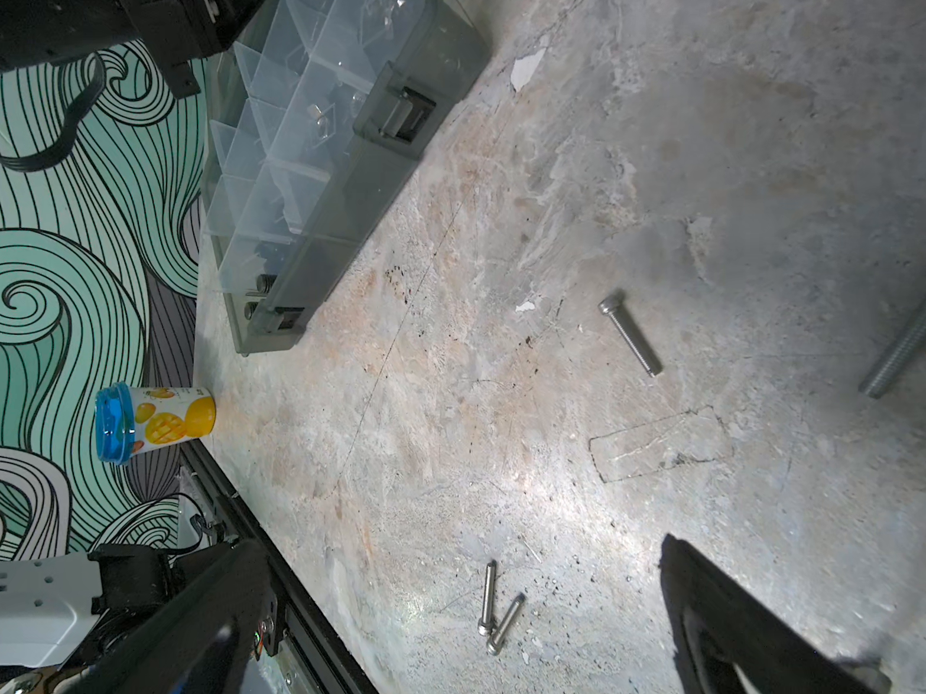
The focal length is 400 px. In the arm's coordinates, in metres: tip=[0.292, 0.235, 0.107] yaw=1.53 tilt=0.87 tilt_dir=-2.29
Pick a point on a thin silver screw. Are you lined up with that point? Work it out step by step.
Thin silver screw: pixel (491, 566)
Going straight down, the gripper lands at: (618, 471)
Error right in the picture ≈ -0.070 m
Error up in the picture ≈ -0.062 m
Picture right, in the arm's axes = (cos(yaw), sin(yaw)) = (cos(1.53), sin(1.53)) = (0.041, 0.999)
Picture up, in the arm's axes = (-sin(yaw), cos(yaw)) = (-0.999, 0.041)
Move = error right × picture right + error up × picture up = -0.070 × (0.041, 0.999) + (-0.062) × (-0.999, 0.041) = (0.059, -0.072) m
Target = tip + move = (0.292, 0.235) + (0.059, -0.072) = (0.351, 0.163) m
Length of the move = √(0.059² + (-0.072)²) = 0.093 m
Lined up (within 0.02 m)? 0.093 ≥ 0.02, so no
